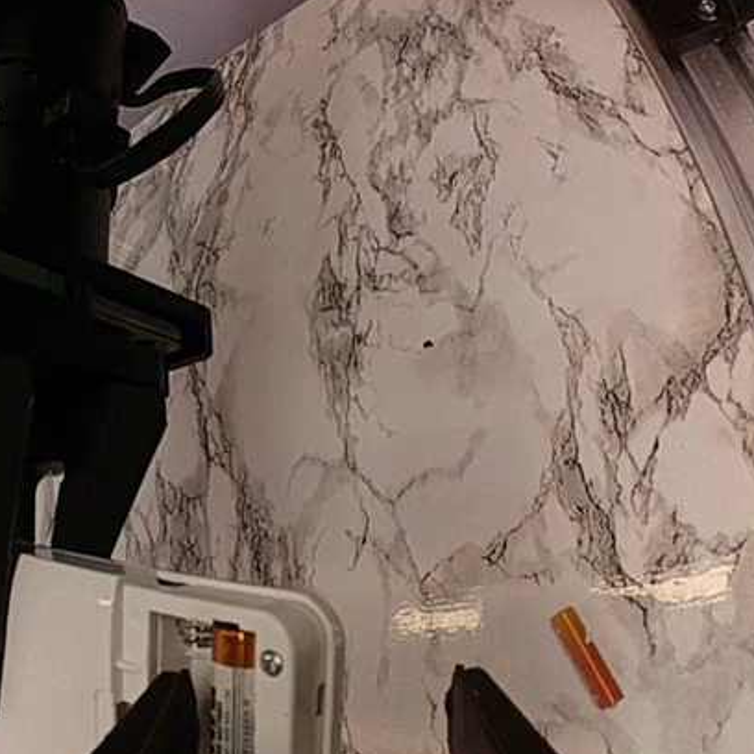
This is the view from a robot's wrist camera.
<question>Which way would a fan aimed from the gold battery at (231, 729) at the orange battery at (592, 668) push the air, left or right as seen by the camera?</question>
<answer>Right</answer>
<question>After a left-right flip of the picture, where would the gold battery at (231, 729) sit relative to the orange battery at (592, 668): left or right?</question>
<answer>Right</answer>
<question>Which of the gold battery at (231, 729) or the orange battery at (592, 668) would a ball rolled straight from the camera at constant speed take longer to hit, if aimed at each in turn?</question>
<answer>The orange battery</answer>
<question>Suppose a cable pulls the orange battery at (592, 668) and the gold battery at (231, 729) toward the lens at the same speed. Does the orange battery at (592, 668) arrive first?</question>
<answer>No</answer>
